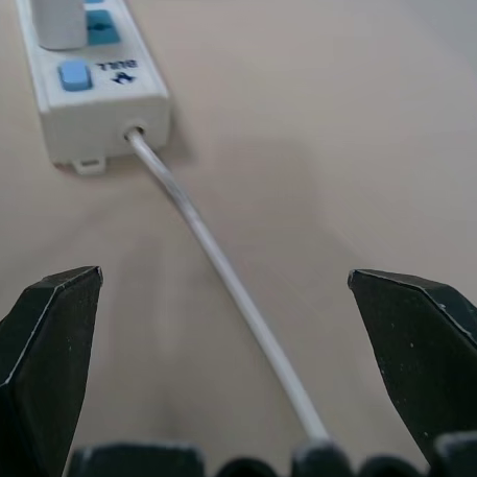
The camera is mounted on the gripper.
Q1. What's the distance to the small blue switch from the camera position (cm)?
A1. ~17.8 cm.

Q2. How wide should I open the fingers to get around the small blue switch (cm)?
A2. ~1.3 cm.

